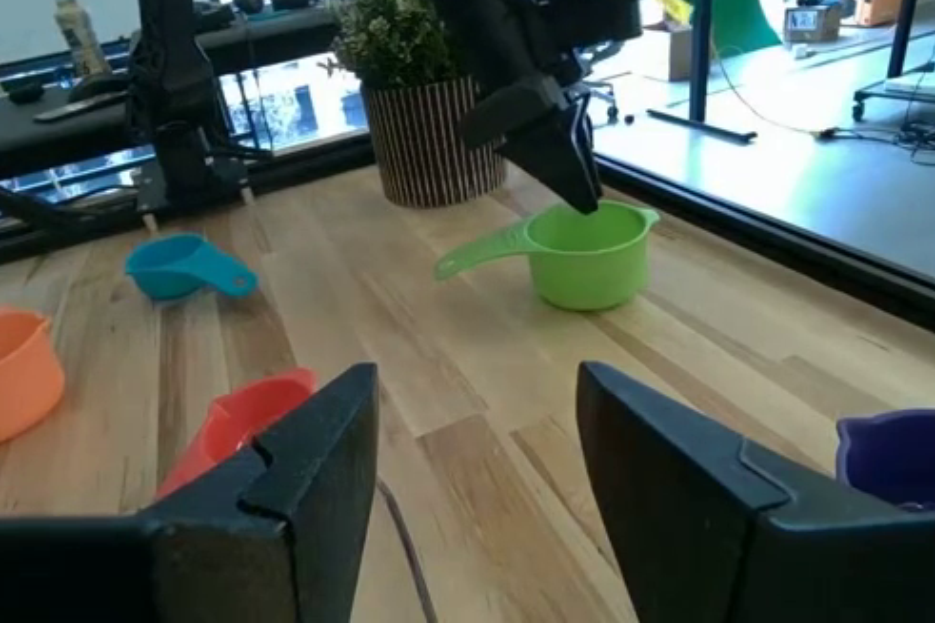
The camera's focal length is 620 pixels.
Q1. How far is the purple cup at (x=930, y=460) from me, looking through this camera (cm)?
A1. 23 cm

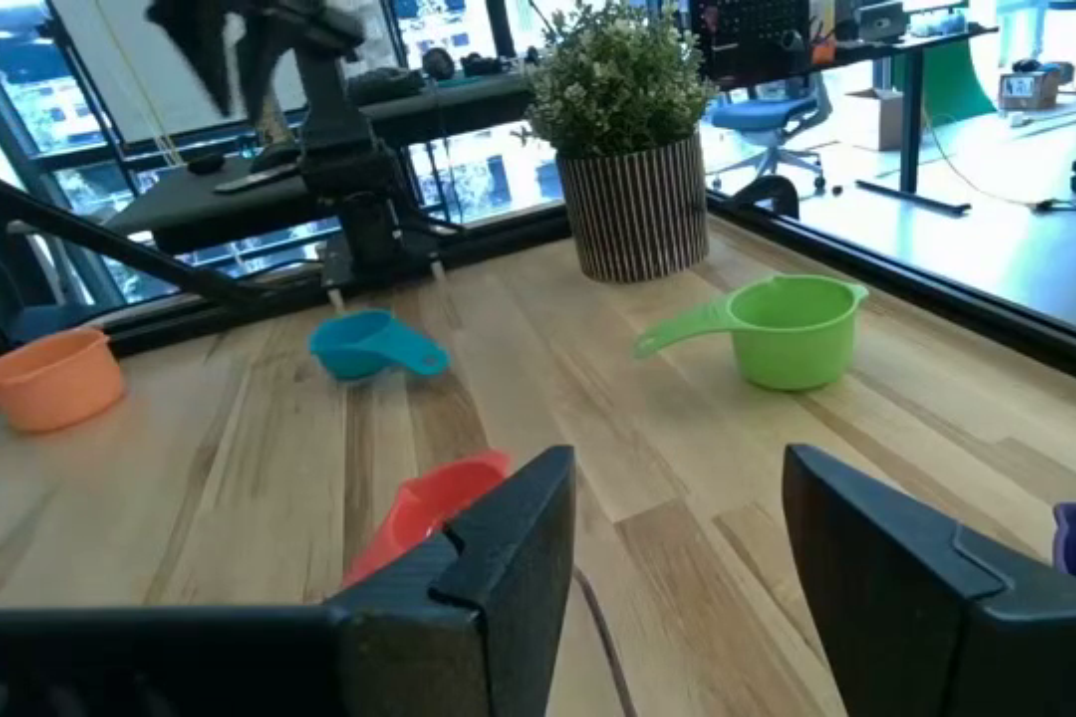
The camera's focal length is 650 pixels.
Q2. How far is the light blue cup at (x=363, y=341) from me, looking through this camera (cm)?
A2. 49 cm

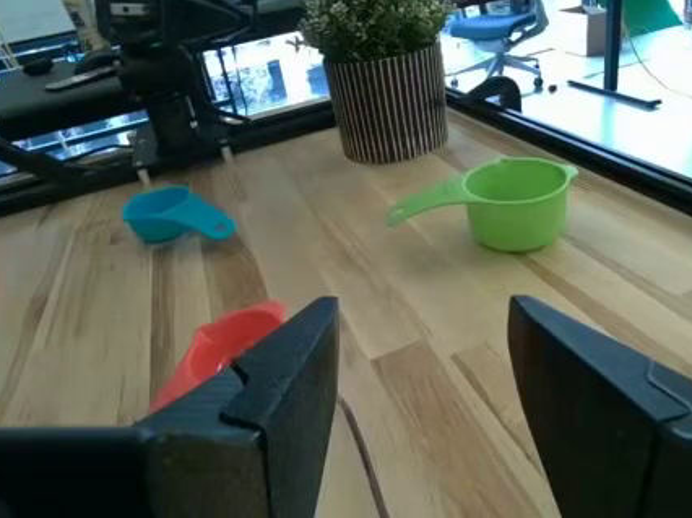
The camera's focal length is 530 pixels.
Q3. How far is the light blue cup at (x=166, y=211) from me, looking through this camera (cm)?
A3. 49 cm

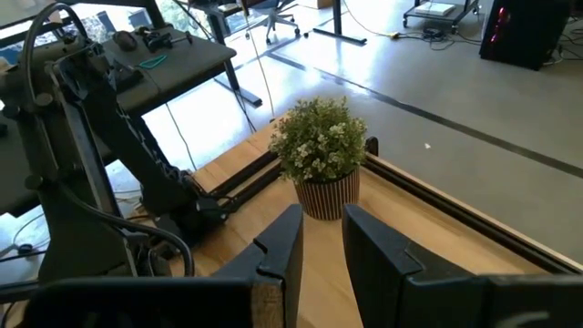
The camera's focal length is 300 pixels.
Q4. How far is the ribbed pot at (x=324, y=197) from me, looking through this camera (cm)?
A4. 54 cm

